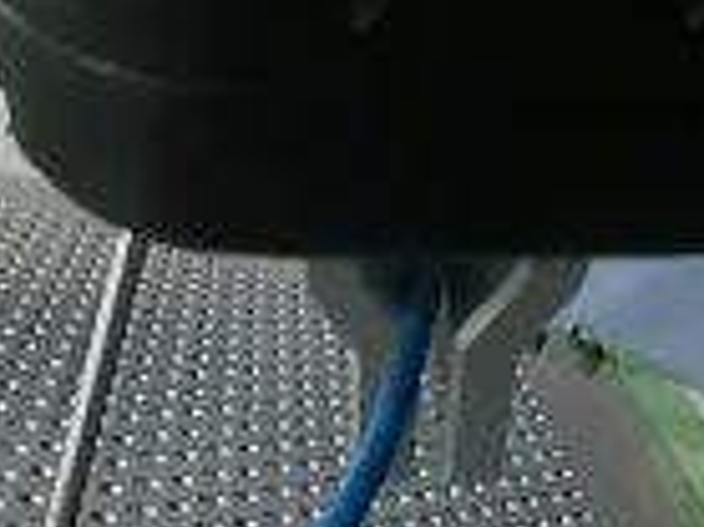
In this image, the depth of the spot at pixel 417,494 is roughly 50.0 cm.
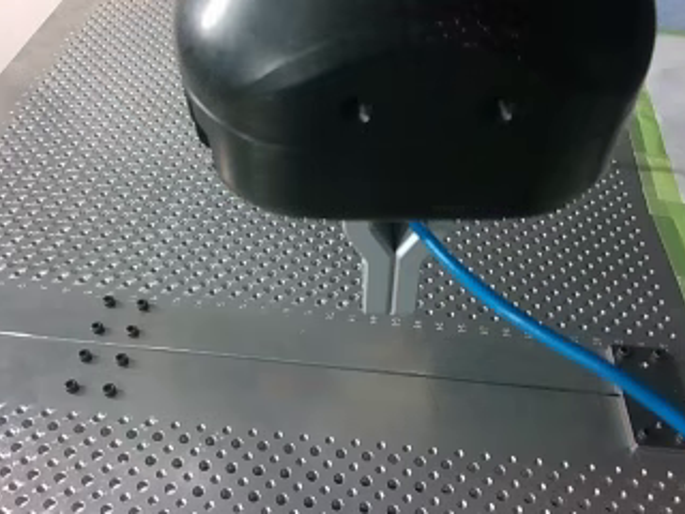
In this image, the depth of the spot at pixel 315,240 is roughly 65.4 cm.
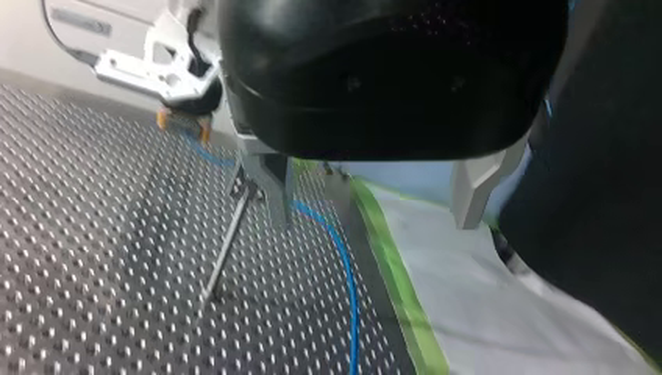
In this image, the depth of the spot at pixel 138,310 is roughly 37.5 cm.
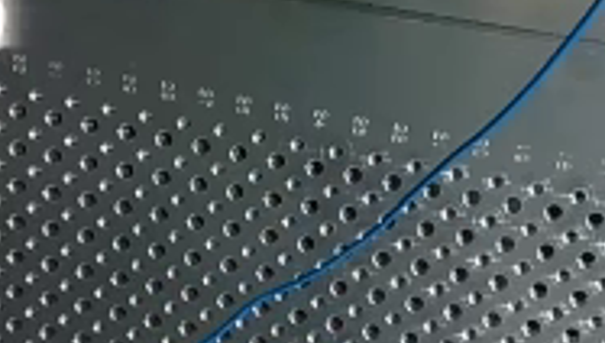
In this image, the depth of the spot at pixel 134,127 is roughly 51.3 cm.
